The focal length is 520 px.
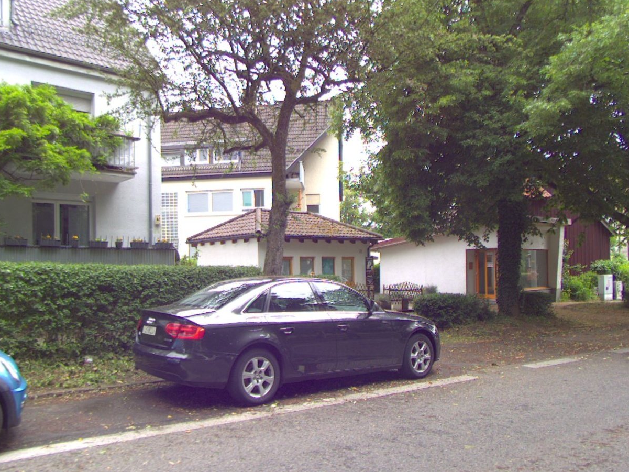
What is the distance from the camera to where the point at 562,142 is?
13273 millimetres

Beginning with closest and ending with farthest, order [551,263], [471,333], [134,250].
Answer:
[471,333], [134,250], [551,263]

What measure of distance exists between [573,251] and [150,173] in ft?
89.1

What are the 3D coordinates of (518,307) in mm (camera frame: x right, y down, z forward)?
(6035, 2062, 16257)

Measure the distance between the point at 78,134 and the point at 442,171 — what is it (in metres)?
9.95

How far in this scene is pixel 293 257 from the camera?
64.6ft

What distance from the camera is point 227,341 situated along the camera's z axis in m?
5.50

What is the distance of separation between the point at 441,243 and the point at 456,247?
0.81 m

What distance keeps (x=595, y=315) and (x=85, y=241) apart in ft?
53.3

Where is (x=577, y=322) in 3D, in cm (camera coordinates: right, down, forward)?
(745, 241, 1575)

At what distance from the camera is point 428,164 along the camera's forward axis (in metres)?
15.8

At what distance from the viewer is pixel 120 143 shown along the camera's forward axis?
13884 mm

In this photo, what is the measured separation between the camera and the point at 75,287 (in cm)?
689

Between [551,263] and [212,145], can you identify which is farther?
[551,263]

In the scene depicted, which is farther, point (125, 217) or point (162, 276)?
point (125, 217)

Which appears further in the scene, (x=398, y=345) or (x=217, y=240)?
(x=217, y=240)

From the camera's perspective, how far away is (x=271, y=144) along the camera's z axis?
10445 millimetres

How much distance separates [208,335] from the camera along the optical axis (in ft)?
17.6

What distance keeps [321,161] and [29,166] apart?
2225 centimetres

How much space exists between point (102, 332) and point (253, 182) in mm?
22120

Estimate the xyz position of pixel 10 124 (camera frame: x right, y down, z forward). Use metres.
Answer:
(-6.41, -2.27, 10.29)

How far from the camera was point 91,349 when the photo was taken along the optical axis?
7130 millimetres

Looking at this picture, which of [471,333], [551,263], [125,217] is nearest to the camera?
[471,333]
